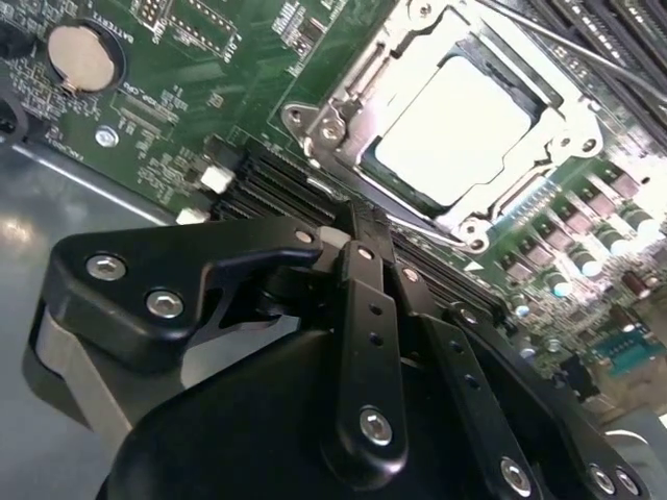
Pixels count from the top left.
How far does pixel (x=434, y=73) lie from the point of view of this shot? approximately 131 mm
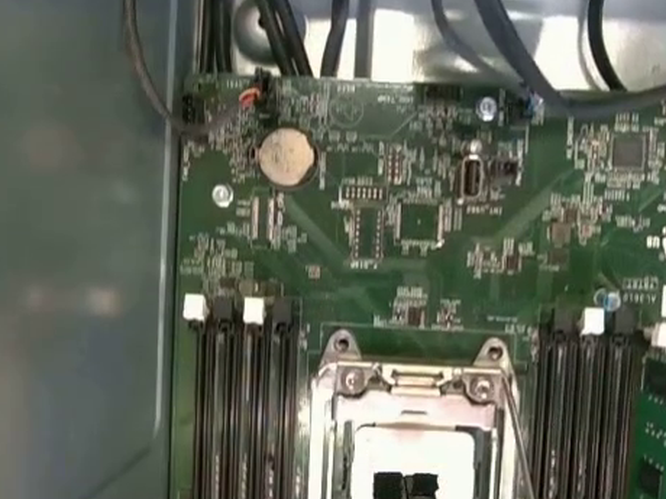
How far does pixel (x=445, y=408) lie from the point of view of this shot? approximately 199 mm
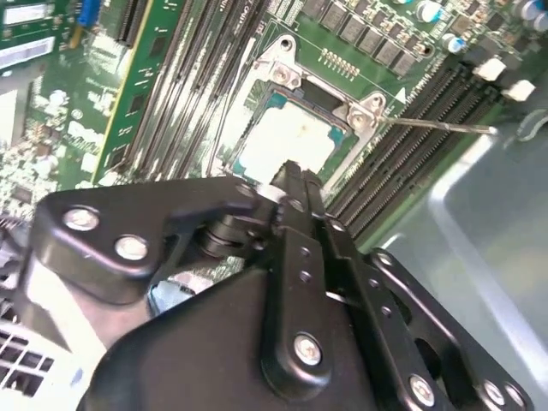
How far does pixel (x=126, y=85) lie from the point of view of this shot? approximately 145 mm
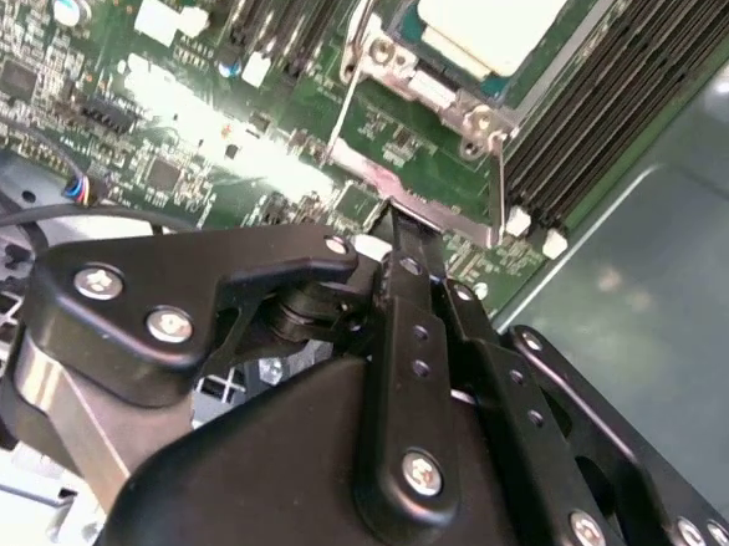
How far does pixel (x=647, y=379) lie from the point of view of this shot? approximately 157 mm
